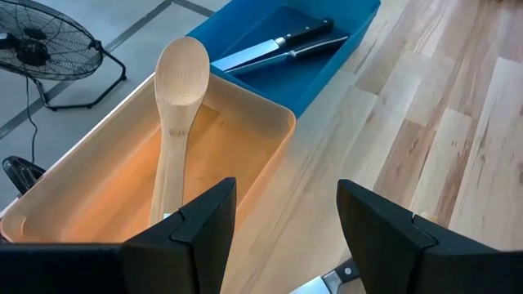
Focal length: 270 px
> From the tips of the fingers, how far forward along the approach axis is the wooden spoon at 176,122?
It's 193 mm.
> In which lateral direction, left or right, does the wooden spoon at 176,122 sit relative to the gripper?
The wooden spoon at 176,122? left.
